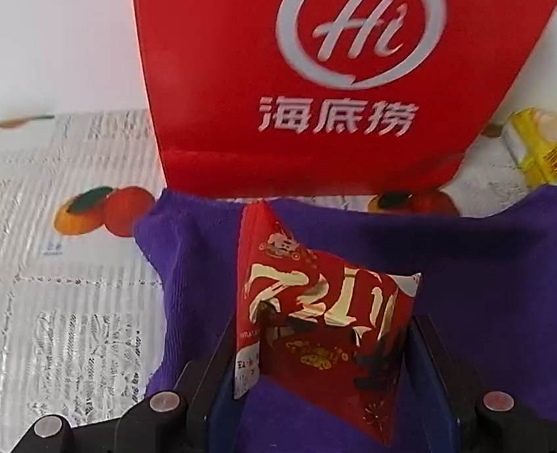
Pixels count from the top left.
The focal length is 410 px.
<question>does point (279, 181) exceed 5 inches in distance from the camera
Return a boolean.</question>
<answer>True</answer>
<question>What depth does the camera see point (130, 116) at (inches)?</question>
<answer>13.8 inches.</answer>
<question>Measured from the camera, is point (163, 216) farther than point (140, 4)? Return a boolean.</question>
<answer>True</answer>
